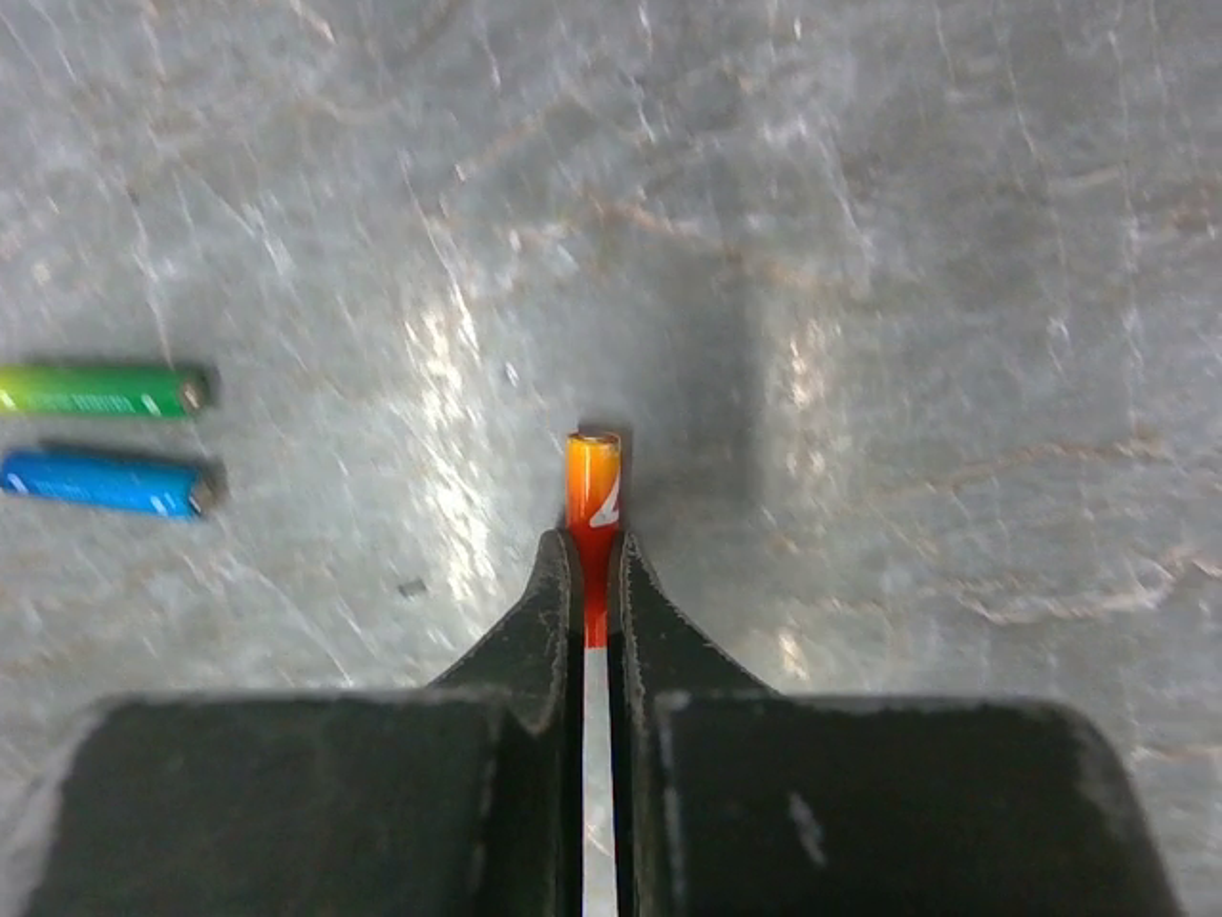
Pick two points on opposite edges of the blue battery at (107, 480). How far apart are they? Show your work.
Actual span ≈ 1.0 cm
Opposite edges: (104, 506), (111, 457)
Apparent span = √((111 - 104)² + (506 - 457)²) = 49 px
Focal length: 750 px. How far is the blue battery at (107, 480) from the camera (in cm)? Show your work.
Distance from the camera = focal length × actual span / apparent span = 750 × 1.0 / 49 = 15.3 cm
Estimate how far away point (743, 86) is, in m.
0.129
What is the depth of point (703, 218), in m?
0.135
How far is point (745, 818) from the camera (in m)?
0.031
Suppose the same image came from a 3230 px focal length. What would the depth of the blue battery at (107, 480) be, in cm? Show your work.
Distance from the camera = focal length × actual span / apparent span = 3230 × 1.0 / 49 = 65.9 cm
